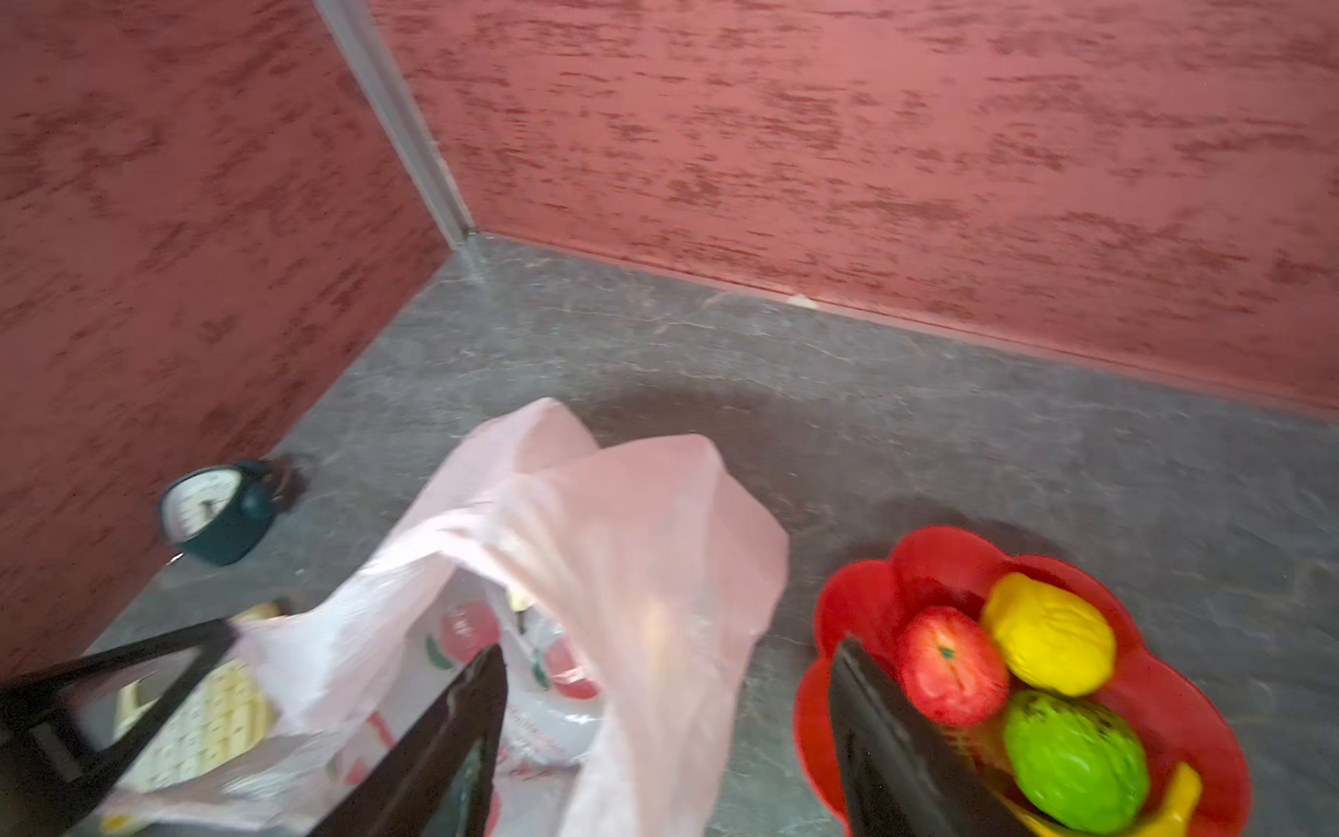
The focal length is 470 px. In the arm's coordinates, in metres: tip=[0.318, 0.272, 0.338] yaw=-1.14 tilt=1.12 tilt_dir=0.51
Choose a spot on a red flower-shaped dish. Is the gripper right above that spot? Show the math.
Red flower-shaped dish: pixel (941, 568)
Going straight down, the gripper lands at: (711, 738)
Offset right in the image: about 0.181 m
Offset up in the image: about 0.111 m
Image right, in the arm's axes = (cos(yaw), sin(yaw)) = (cos(-1.14), sin(-1.14)) = (0.418, -0.909)
Image up, in the arm's axes = (-sin(yaw), cos(yaw)) = (0.909, 0.418)
Move = offset right * image right + offset up * image up = 0.181 * (0.418, -0.909) + 0.111 * (0.909, 0.418) = (0.177, -0.118) m
Goal = tip + move = (0.318, 0.272) + (0.177, -0.118) = (0.495, 0.154) m
Length of the move = sqrt(0.177^2 + (-0.118)^2) = 0.213 m
Lined up (within 0.02 m)? 0.213 >= 0.02, so no
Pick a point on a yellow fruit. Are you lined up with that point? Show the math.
Yellow fruit: pixel (1053, 635)
Going straight down, the gripper lands at: (711, 738)
Offset right in the image: about 0.217 m
Offset up in the image: about 0.054 m
Image right, in the arm's axes = (cos(yaw), sin(yaw)) = (cos(-1.14), sin(-1.14)) = (0.418, -0.909)
Image up, in the arm's axes = (-sin(yaw), cos(yaw)) = (0.909, 0.418)
Move = offset right * image right + offset up * image up = 0.217 * (0.418, -0.909) + 0.054 * (0.909, 0.418) = (0.140, -0.175) m
Goal = tip + move = (0.318, 0.272) + (0.140, -0.175) = (0.458, 0.097) m
Length of the move = sqrt(0.140^2 + (-0.175)^2) = 0.224 m
Lined up (within 0.02 m)? 0.224 >= 0.02, so no
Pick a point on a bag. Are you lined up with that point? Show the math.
Bag: pixel (681, 585)
Going straight down, the gripper lands at: (711, 738)
Offset right in the image: about -0.010 m
Offset up in the image: about 0.062 m
Image right, in the arm's axes = (cos(yaw), sin(yaw)) = (cos(-1.14), sin(-1.14)) = (0.418, -0.909)
Image up, in the arm's axes = (-sin(yaw), cos(yaw)) = (0.909, 0.418)
Move = offset right * image right + offset up * image up = -0.010 * (0.418, -0.909) + 0.062 * (0.909, 0.418) = (0.052, 0.035) m
Goal = tip + move = (0.318, 0.272) + (0.052, 0.035) = (0.370, 0.307) m
Length of the move = sqrt(0.052^2 + 0.035^2) = 0.063 m
Lined up (within 0.02 m)? 0.063 >= 0.02, so no
